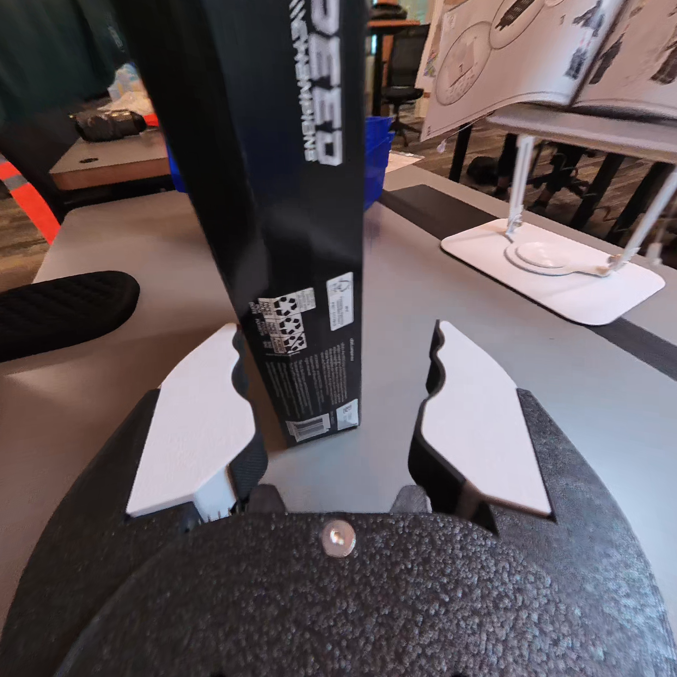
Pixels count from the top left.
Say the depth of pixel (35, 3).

240 millimetres

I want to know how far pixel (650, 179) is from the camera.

1322 millimetres

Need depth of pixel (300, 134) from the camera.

84 millimetres

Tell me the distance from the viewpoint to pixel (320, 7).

69 millimetres

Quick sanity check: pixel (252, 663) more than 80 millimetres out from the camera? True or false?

false

